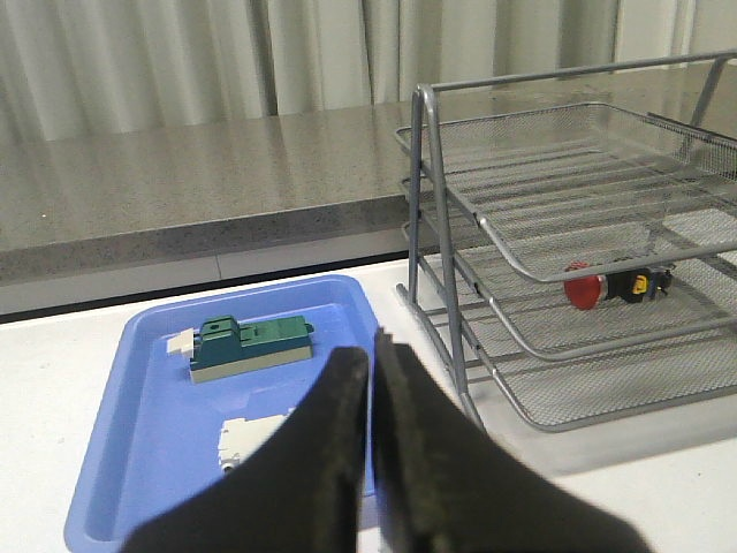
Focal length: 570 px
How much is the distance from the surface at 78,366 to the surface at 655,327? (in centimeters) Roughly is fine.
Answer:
approx. 58 cm
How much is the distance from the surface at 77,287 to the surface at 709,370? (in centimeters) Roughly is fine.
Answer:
approx. 68 cm
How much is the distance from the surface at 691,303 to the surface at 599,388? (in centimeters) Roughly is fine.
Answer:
approx. 16 cm
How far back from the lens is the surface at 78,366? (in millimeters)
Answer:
approx. 595 mm
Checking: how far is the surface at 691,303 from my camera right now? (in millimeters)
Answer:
approx. 577 mm
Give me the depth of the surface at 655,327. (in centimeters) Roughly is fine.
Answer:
approx. 55 cm
